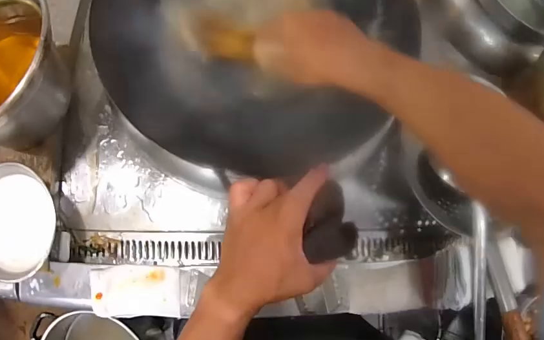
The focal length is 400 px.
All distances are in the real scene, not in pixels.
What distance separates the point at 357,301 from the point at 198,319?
290mm

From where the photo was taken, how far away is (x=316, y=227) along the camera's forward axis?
0.37 m

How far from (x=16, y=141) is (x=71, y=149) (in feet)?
0.39

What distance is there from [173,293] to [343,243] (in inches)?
12.00

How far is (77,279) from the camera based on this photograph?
21.46 inches

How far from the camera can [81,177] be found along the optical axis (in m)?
0.63

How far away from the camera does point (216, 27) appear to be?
55.7 centimetres

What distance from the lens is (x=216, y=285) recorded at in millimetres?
380

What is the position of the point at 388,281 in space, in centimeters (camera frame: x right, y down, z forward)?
(18.1, 17.4, 58.5)

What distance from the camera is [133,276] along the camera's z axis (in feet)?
1.82

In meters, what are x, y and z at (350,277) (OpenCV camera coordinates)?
(0.119, 0.165, 0.587)

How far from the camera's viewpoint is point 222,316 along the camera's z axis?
0.37 metres

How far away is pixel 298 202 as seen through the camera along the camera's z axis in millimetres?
363

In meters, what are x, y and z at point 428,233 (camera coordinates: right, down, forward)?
(0.277, 0.112, 0.661)

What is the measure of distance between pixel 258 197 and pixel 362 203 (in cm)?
32.5

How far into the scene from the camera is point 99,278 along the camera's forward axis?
1.787 feet
